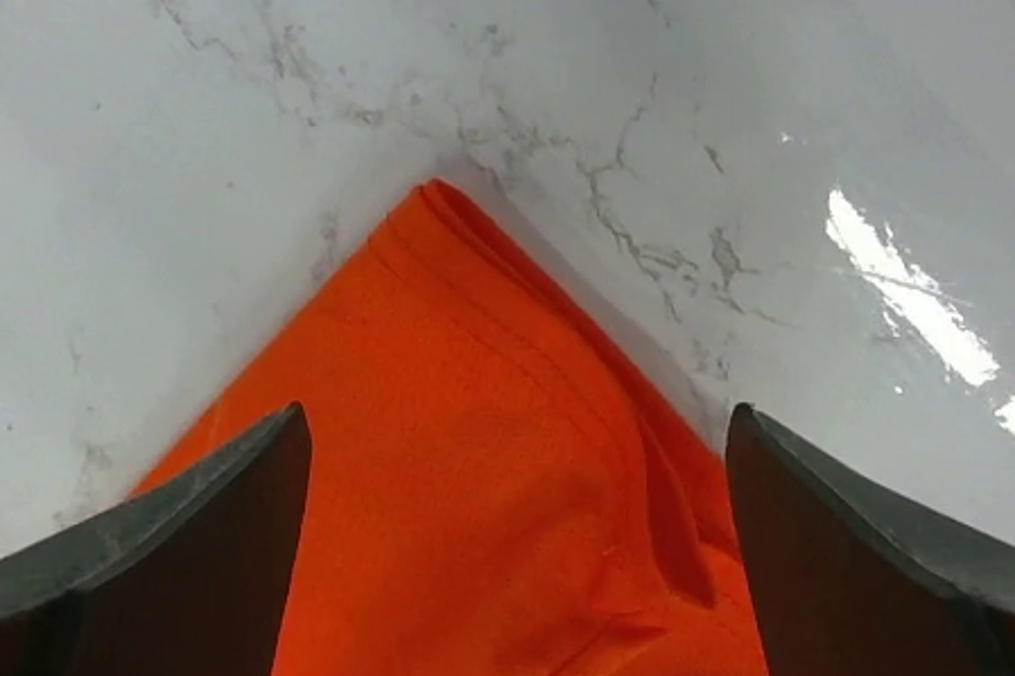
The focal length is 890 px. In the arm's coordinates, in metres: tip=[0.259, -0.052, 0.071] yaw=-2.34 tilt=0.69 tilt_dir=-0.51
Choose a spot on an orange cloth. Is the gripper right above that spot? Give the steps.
Orange cloth: at (518, 663)
Going straight down, the gripper lands at: (569, 349)
Error right in the image ≈ -0.013 m
Error up in the image ≈ -0.080 m
Image right, in the arm's axes = (cos(yaw), sin(yaw)) = (cos(-2.34), sin(-2.34)) = (-0.696, -0.718)
Image up, in the arm's axes = (-sin(yaw), cos(yaw)) = (0.718, -0.696)
Move = error right * image right + error up * image up = -0.013 * (-0.696, -0.718) + (-0.080) * (0.718, -0.696) = (-0.048, 0.065) m
Target = tip + move = (0.259, -0.052) + (-0.048, 0.065) = (0.211, 0.013) m
Length of the move = sqrt((-0.048)^2 + 0.065^2) = 0.081 m
Lined up (within 0.02 m)? 0.081 >= 0.02, so no
